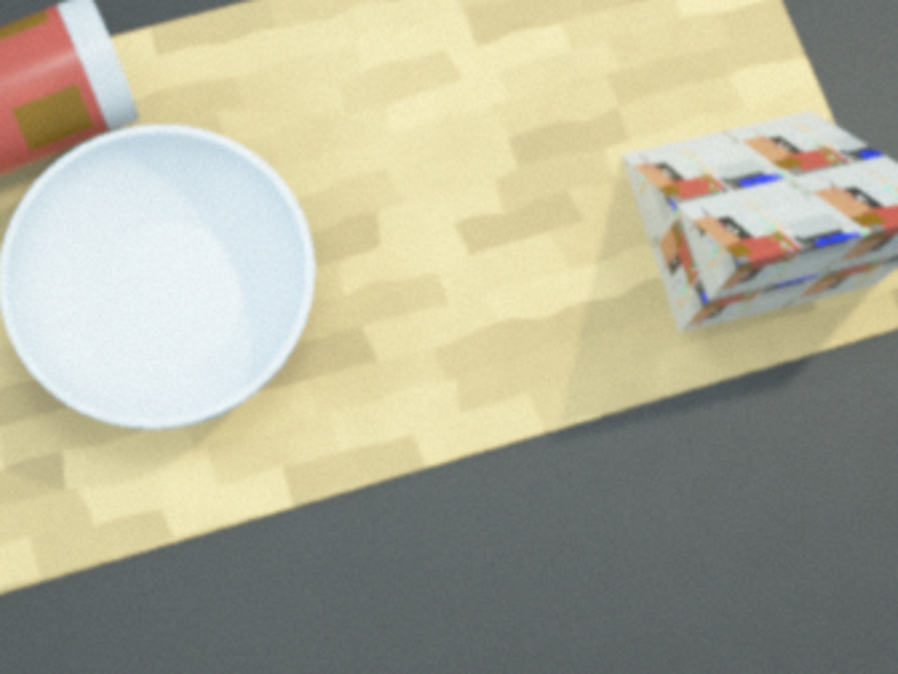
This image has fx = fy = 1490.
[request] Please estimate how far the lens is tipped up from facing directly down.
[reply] 15°
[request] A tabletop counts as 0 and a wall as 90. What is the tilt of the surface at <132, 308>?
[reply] 0°
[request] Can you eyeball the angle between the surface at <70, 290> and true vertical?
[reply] 62°
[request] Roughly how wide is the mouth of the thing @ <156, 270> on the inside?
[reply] 13.2 centimeters
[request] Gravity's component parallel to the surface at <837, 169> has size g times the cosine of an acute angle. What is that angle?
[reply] 40°
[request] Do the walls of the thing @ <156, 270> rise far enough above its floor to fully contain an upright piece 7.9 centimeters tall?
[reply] Nope
